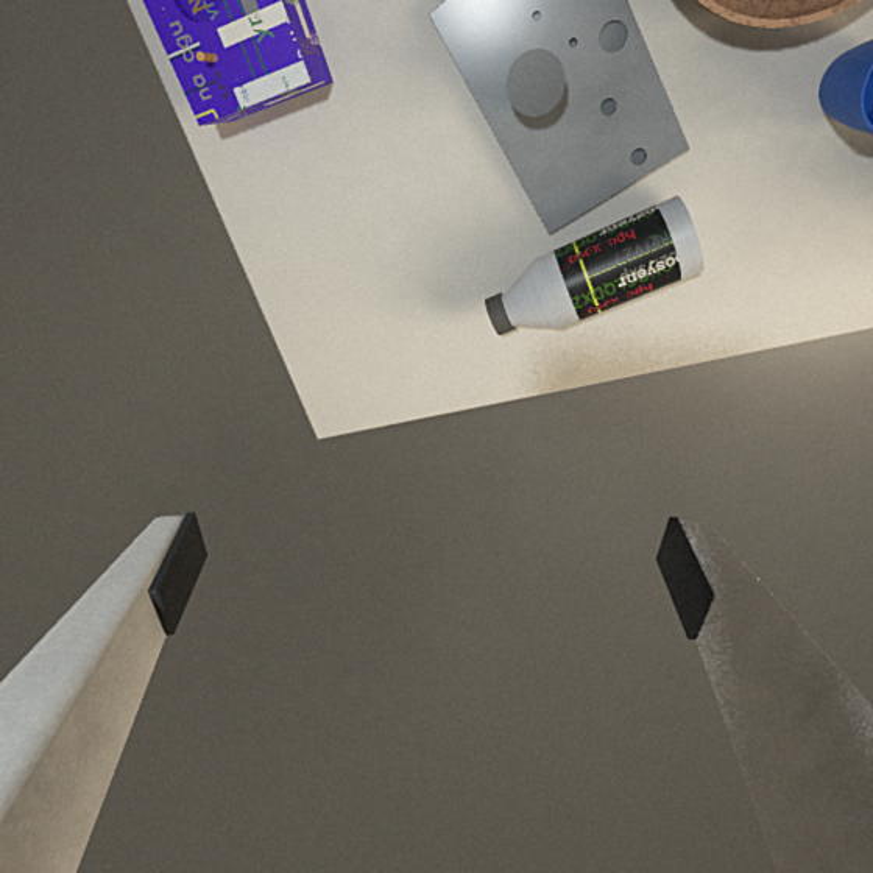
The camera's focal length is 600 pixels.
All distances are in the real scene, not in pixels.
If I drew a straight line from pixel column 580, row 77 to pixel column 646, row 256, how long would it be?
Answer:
Approximately 4.9 in.
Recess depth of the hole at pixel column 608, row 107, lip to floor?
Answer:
Approximately 0.3 in.
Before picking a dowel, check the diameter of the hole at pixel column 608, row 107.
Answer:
Approximately 0.4 in.
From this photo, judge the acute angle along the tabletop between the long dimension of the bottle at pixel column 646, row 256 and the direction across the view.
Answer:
Approximately 26°.
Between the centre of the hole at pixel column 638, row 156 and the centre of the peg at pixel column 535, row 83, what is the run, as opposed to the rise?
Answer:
Approximately 3.4 in.
